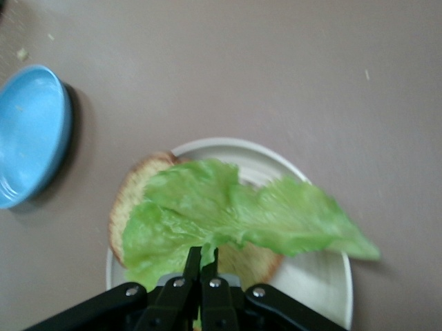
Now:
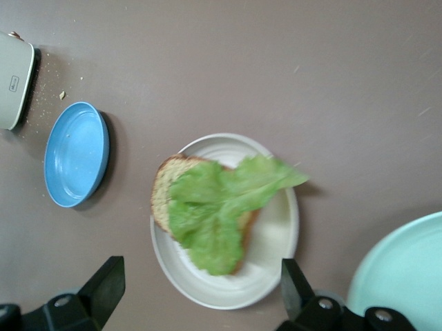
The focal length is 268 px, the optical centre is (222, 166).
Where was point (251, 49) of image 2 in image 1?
[296, 32]
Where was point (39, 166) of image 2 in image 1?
out of view
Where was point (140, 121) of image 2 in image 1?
[118, 108]
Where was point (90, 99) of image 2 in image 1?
[56, 66]
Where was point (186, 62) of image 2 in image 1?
[196, 37]
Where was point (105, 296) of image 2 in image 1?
on the gripper
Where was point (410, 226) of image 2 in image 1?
out of view
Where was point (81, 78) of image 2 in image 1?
[50, 36]
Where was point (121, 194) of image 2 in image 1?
[74, 204]
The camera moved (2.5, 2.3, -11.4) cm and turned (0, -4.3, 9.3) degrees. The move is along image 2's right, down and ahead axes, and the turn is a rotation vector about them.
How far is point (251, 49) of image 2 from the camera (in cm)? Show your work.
In image 1: (296, 32)
Lens distortion: small
Without the rotation = (296, 32) rotated by (0, 4.3, -9.3) degrees = (295, 17)
Shift in x = 295 - 251 = 44 px
Pixels from centre = 295 - 222 = 73 px
Depth = (focal length * move right - pixels from centre * move ahead) / shift = (268 * 2.5 - 73 * (-11.4)) / 44 = (670 - (-832.2)) / 44 = 1502.2 / 44 = 34.1 cm
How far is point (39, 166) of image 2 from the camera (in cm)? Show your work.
In image 1: out of view, so can't triangulate
Depth by eye: about 59.6 cm
